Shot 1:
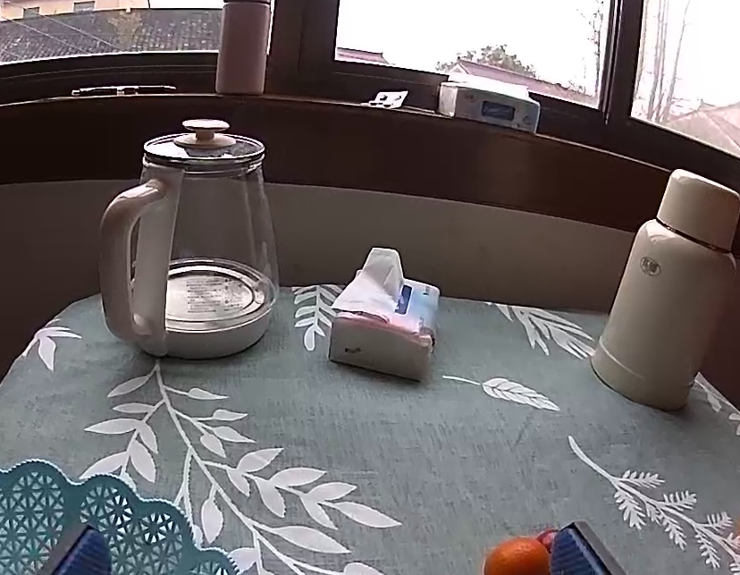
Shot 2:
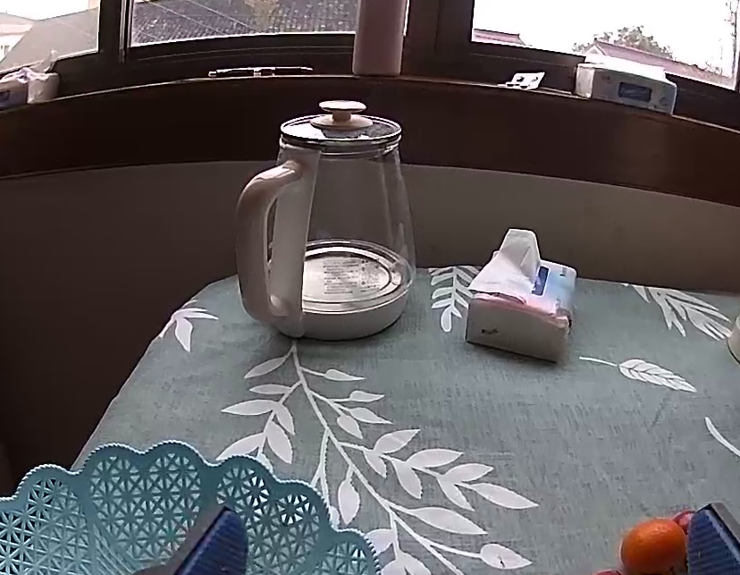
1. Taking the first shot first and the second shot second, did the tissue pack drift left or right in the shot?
right
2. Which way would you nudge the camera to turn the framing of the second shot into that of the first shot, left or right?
right
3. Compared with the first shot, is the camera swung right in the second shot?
no
